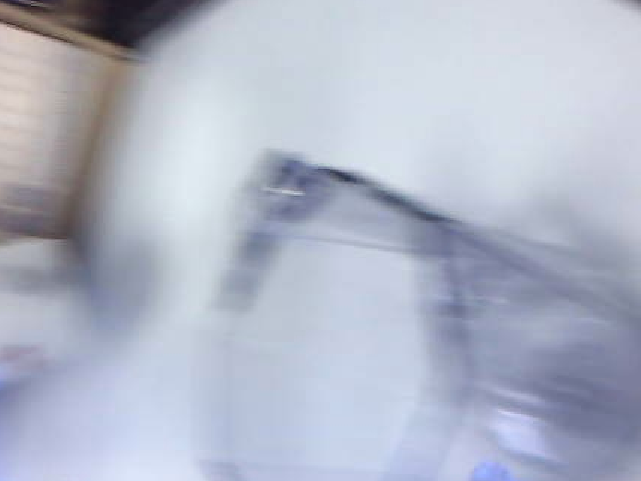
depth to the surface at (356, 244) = 0.29 m
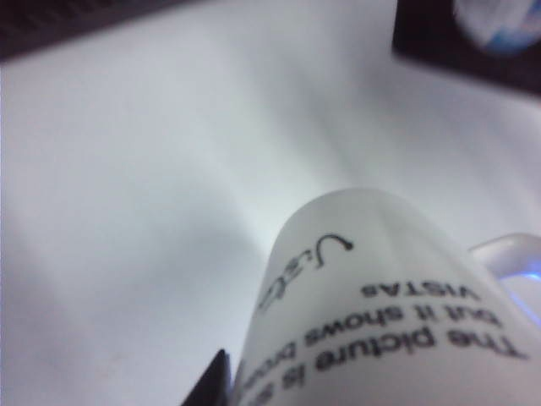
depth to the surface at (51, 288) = 0.23 m
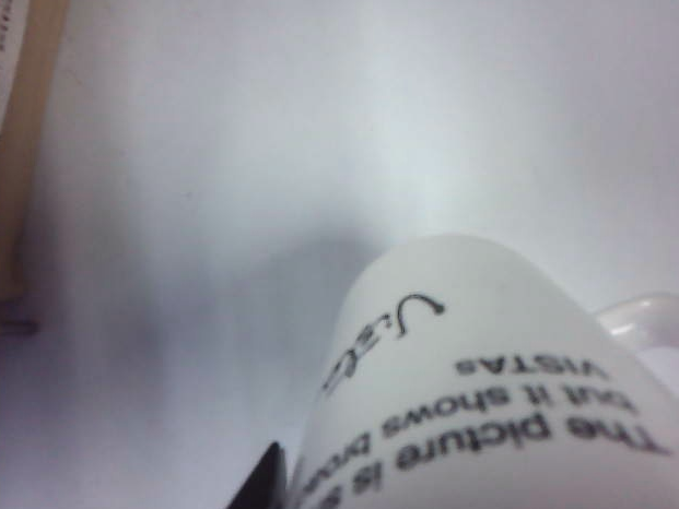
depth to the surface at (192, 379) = 0.20 m
